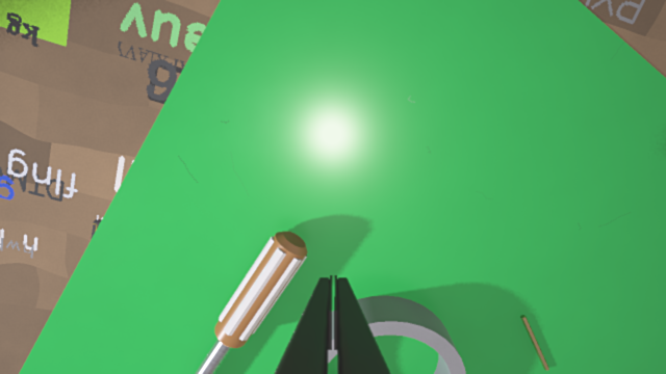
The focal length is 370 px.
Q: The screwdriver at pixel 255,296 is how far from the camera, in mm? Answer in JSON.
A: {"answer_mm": 194}
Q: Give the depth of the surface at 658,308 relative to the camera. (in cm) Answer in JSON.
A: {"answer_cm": 23.0}
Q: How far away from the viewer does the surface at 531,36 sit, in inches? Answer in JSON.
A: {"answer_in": 7.1}
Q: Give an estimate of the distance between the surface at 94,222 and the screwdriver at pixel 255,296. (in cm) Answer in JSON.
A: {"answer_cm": 9.7}
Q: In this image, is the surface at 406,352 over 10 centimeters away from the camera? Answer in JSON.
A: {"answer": true}
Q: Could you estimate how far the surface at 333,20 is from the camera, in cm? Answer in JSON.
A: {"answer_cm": 17.5}
